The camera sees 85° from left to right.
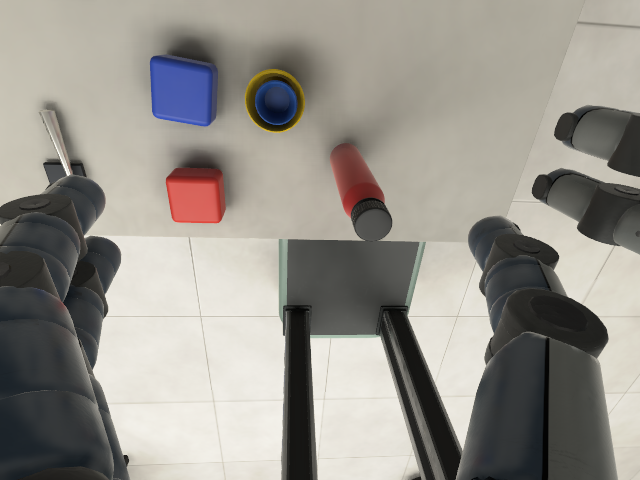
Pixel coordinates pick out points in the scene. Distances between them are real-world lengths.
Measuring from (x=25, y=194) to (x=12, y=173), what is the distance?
0.075 feet

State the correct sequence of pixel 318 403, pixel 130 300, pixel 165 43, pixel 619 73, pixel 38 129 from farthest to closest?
1. pixel 318 403
2. pixel 130 300
3. pixel 619 73
4. pixel 38 129
5. pixel 165 43

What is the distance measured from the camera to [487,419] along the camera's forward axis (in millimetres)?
60

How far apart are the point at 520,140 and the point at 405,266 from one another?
829mm

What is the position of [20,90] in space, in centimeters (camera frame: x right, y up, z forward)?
(-26.9, 13.4, 31.0)

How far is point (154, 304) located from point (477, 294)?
144.7 cm

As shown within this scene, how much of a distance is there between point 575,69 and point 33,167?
145.4cm

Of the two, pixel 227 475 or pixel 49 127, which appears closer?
pixel 49 127

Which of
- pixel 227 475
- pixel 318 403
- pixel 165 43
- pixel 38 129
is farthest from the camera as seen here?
pixel 227 475

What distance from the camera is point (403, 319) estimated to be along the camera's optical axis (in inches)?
47.43

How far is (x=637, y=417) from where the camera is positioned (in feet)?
7.225

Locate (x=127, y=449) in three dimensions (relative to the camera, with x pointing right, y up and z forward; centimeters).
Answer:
(-112.3, -122.3, 202.0)

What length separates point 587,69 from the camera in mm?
1135

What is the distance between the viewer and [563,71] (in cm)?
113.3

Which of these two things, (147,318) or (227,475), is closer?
(147,318)

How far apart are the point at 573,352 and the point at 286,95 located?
0.296m

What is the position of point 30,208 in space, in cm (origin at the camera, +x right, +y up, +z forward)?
(-7.4, 0.8, 8.9)

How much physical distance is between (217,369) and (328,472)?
119.9 centimetres

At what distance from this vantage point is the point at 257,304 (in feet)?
5.051

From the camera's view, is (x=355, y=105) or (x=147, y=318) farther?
(x=147, y=318)

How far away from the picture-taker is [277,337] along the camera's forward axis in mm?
1648

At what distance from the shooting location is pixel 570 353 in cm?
6.8

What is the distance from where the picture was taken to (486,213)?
0.405 metres
